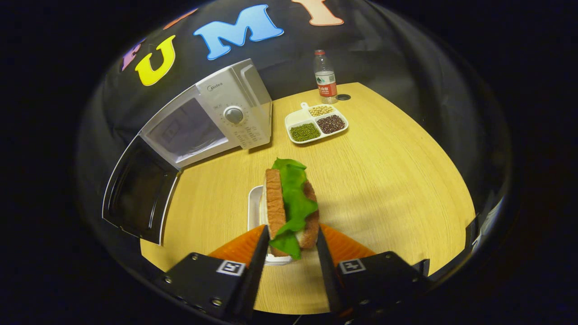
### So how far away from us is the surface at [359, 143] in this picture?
0.288 meters

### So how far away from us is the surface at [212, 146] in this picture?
0.401 meters

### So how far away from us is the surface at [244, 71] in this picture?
0.267 meters

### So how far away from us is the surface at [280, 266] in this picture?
0.183 meters

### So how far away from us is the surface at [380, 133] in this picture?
0.285 meters

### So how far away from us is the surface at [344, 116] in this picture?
0.359 meters

